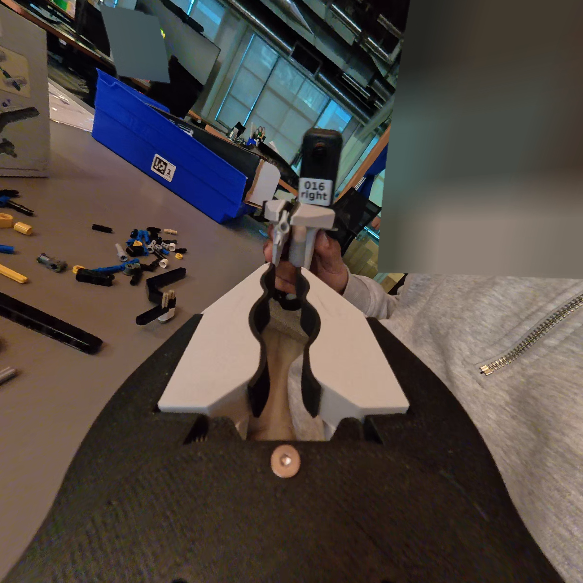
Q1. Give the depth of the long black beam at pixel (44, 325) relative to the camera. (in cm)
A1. 14.1 centimeters

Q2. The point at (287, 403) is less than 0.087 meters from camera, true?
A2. no

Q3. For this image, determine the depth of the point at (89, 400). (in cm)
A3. 13.2 centimeters

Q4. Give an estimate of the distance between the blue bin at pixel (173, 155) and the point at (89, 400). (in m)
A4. 0.431 meters

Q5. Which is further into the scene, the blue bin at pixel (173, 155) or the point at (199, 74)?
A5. the point at (199, 74)

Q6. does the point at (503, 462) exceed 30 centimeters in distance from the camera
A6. no

